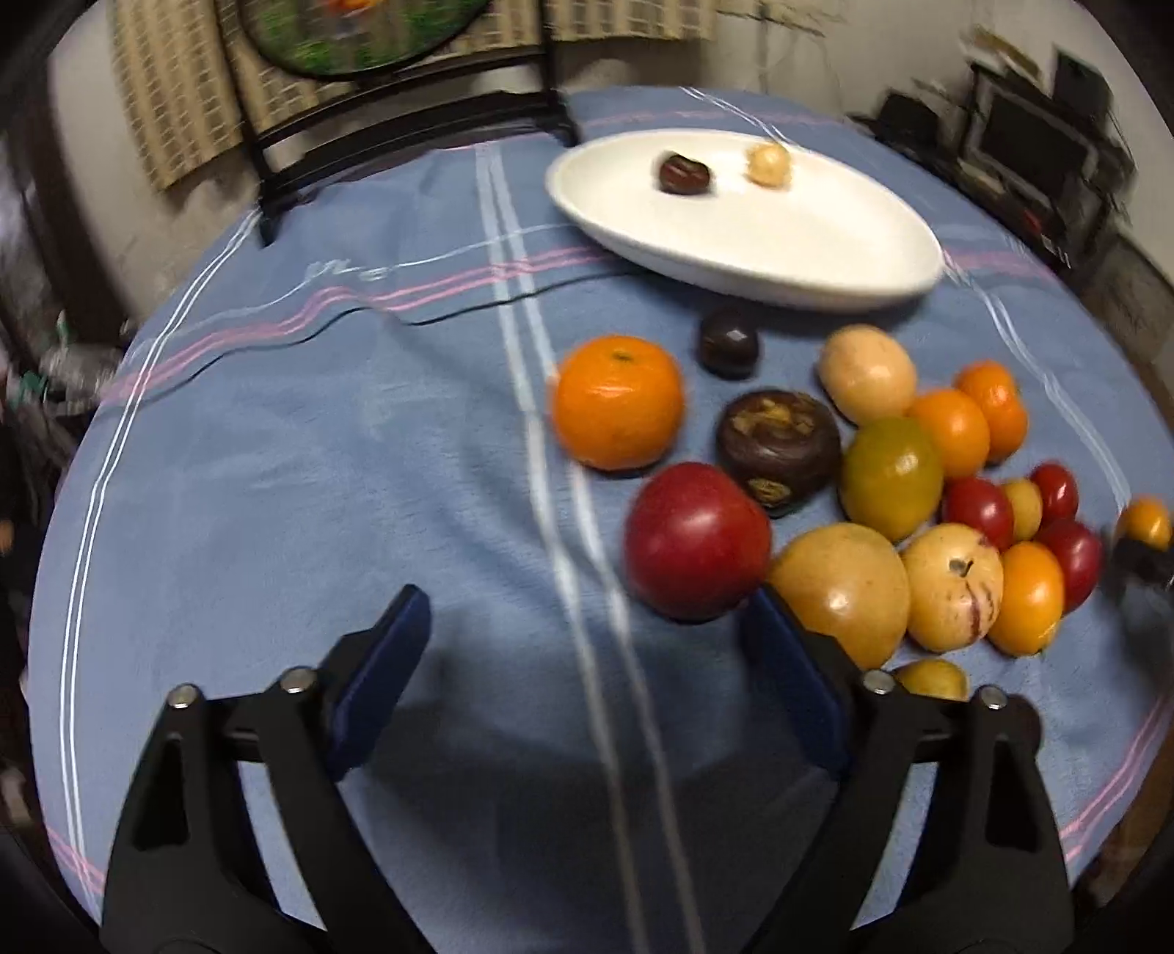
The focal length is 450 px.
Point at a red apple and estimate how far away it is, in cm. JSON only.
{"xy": [698, 540], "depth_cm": 10.5}
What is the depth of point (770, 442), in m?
0.135
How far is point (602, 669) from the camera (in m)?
0.119
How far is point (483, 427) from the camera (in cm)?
16.2
